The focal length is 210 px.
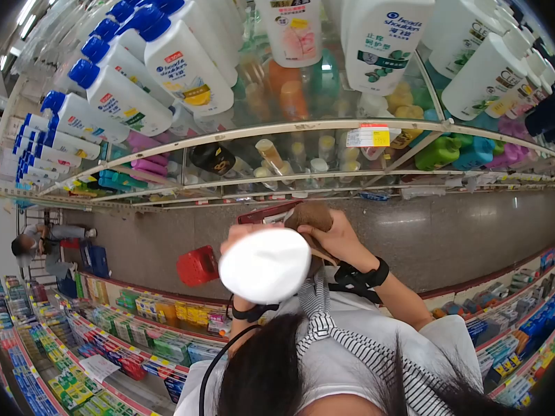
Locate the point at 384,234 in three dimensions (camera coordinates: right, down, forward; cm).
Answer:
(74.5, 18.3, 133.8)

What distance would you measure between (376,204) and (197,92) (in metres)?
1.327

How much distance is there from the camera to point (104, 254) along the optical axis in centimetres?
154.4

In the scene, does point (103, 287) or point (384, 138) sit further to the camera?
point (103, 287)

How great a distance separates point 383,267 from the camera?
314 millimetres

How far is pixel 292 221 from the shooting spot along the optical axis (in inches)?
14.00

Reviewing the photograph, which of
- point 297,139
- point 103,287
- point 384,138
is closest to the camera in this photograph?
point 384,138

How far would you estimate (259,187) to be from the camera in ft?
4.009

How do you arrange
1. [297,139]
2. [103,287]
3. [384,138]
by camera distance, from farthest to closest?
[103,287] → [297,139] → [384,138]

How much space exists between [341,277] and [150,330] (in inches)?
49.26

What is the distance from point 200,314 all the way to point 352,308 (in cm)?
118.8

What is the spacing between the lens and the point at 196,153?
50.8 cm

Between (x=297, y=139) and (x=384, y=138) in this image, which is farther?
(x=297, y=139)

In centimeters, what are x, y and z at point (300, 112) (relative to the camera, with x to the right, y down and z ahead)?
(6.1, -24.9, 51.3)

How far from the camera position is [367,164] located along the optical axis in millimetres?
889

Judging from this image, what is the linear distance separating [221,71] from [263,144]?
24.2 cm

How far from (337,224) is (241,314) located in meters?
0.222

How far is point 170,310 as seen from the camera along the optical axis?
1.239 m

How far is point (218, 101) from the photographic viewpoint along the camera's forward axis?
29.6 centimetres

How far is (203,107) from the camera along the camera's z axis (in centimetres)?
29.6

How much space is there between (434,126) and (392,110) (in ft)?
0.837

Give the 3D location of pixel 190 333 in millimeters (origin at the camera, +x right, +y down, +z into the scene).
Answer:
(-499, 732, 1006)
